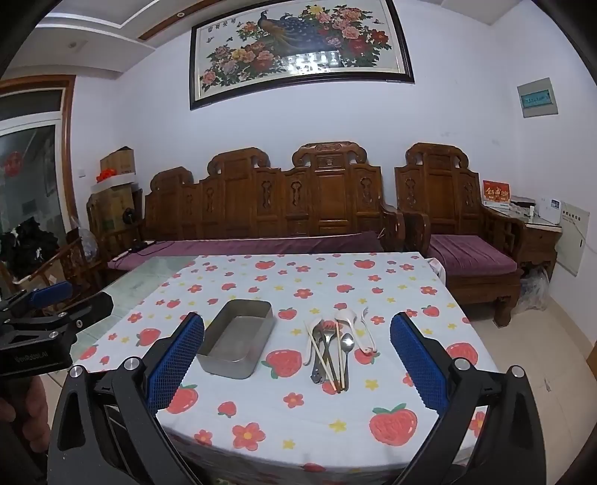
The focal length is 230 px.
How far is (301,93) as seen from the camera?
1.396 metres

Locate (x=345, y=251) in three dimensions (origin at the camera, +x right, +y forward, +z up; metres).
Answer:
(0.267, 1.264, 0.002)

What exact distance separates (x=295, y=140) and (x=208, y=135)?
0.739 metres

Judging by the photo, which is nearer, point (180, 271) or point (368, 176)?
point (180, 271)

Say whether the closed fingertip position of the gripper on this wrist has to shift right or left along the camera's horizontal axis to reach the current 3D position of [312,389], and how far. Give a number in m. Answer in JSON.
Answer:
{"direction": "right", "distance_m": 0.027}

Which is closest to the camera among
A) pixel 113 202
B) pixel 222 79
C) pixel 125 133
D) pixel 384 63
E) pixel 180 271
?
pixel 180 271

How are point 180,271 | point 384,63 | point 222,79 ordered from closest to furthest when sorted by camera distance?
point 180,271 → point 384,63 → point 222,79

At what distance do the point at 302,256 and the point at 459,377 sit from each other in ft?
2.930

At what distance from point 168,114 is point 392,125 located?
1.926m

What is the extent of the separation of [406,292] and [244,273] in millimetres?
571

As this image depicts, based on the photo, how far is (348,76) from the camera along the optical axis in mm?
1275

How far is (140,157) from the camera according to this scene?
1.809 metres

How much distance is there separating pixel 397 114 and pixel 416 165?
402 mm

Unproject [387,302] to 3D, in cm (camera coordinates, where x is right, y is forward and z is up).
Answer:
(24.8, 58.9, -14.0)

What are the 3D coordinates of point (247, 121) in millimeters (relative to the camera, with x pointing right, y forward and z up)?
(-385, 1537, 997)

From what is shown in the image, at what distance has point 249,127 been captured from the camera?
1.551 meters

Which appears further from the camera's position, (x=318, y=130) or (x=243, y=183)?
(x=243, y=183)

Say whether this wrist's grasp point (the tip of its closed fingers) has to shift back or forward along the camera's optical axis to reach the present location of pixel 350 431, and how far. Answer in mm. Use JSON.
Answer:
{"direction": "forward", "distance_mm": 138}

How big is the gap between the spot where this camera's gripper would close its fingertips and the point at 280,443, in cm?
28.5

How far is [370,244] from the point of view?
1.312 m

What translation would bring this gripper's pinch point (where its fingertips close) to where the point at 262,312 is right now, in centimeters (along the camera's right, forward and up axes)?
(-9.0, 43.8, -11.8)

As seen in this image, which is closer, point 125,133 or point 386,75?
point 386,75

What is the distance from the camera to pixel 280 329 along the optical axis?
1.738 feet

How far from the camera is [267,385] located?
37.2cm

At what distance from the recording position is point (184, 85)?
58.43 inches

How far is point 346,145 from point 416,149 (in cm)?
50.3

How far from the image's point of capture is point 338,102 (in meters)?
1.374
